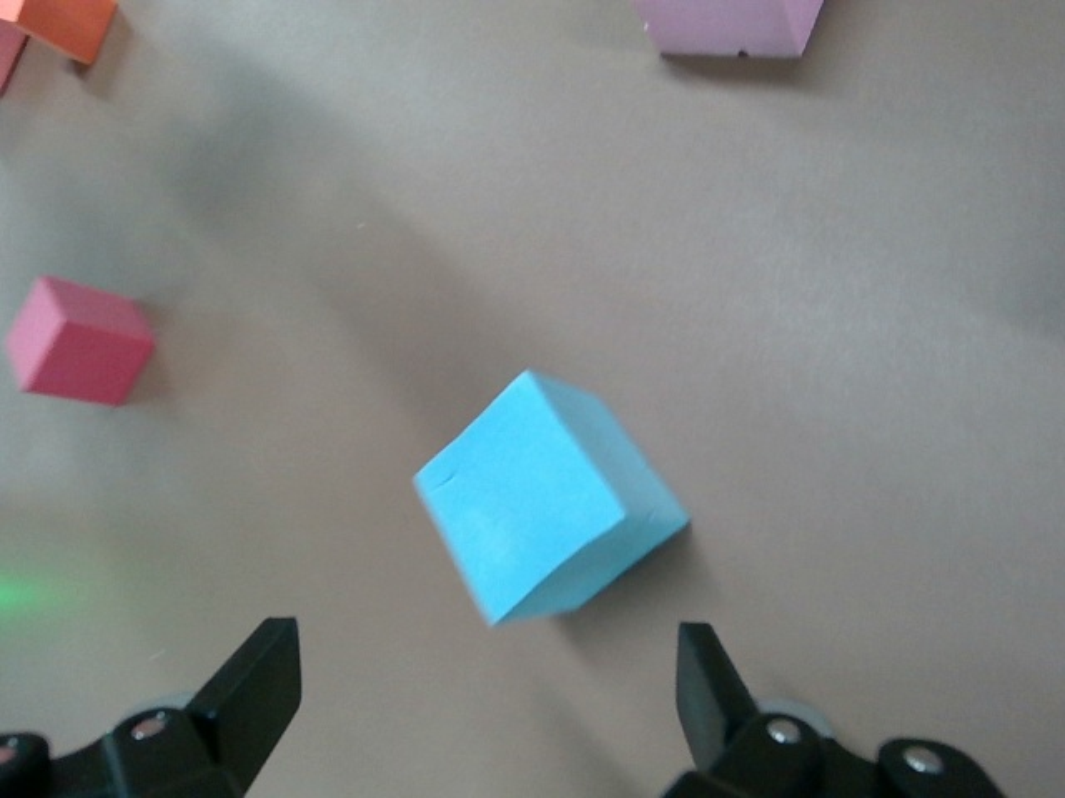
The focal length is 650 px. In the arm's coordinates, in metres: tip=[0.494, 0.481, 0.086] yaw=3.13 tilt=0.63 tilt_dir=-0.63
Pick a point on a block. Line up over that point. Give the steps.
Block: pixel (549, 496)
Going straight down, the gripper lands at: (640, 605)
Offset right in the image ≈ -0.004 m
Offset up in the image ≈ 0.038 m
Image right, in the arm's axes = (cos(yaw), sin(yaw)) = (cos(3.13), sin(3.13)) = (-1.000, 0.012)
Image up, in the arm's axes = (-sin(yaw), cos(yaw)) = (-0.012, -1.000)
Move = offset right * image right + offset up * image up = -0.004 * (-1.000, 0.012) + 0.038 * (-0.012, -1.000) = (0.004, -0.038) m
Target = tip + move = (0.494, 0.481) + (0.004, -0.038) = (0.498, 0.443) m
Length of the move = sqrt(0.004^2 + (-0.038)^2) = 0.038 m
Lined up to begin with (within 0.02 m)? 0.038 >= 0.02, so no
